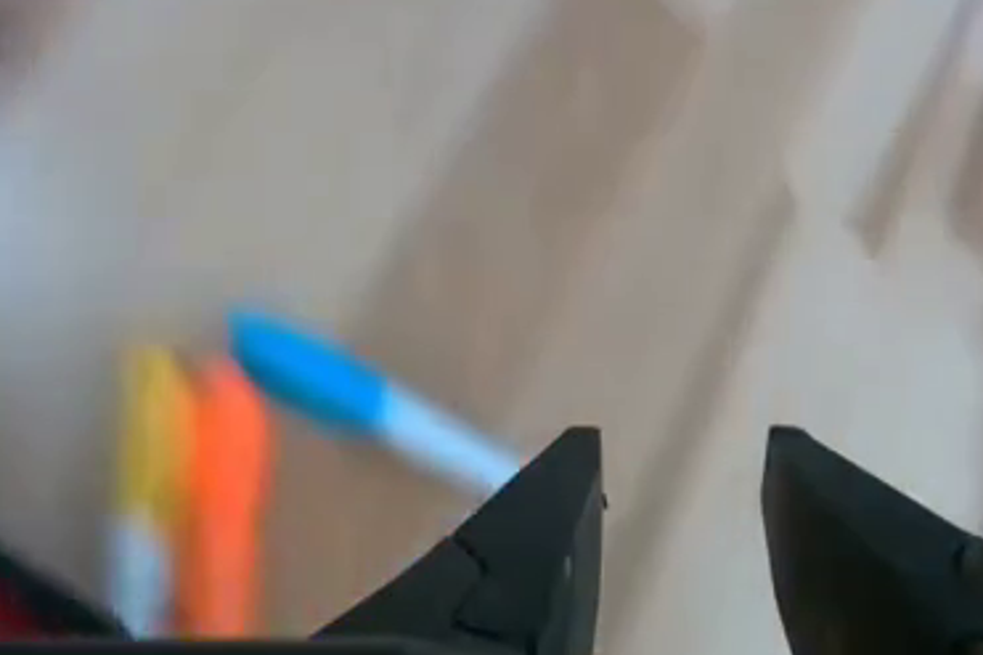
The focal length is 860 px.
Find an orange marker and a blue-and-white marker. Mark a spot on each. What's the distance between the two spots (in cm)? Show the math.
Orange marker: pixel (229, 441), depth: about 18.6 cm
Blue-and-white marker: pixel (313, 377), depth: about 19.5 cm
Gap across the image: about 2.0 cm
Depth gap = 19.5 - 18.6 = 0.9 cm
Distance = sqrt(gap across the image^2 + depth gap^2) = sqrt(2.0^2 + 0.9^2) = 2.2 cm
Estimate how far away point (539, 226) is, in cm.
23.3
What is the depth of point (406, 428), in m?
0.20
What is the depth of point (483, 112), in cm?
22.8
